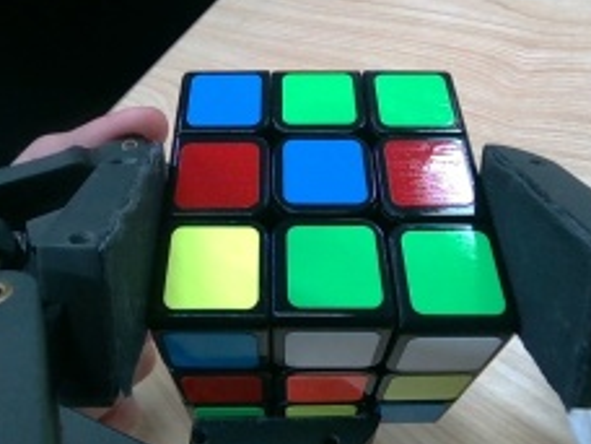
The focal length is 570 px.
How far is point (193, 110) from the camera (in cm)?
11.6
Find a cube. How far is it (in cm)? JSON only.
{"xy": [325, 190], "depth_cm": 9.6}
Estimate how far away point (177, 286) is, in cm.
8.5
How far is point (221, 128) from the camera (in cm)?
10.9
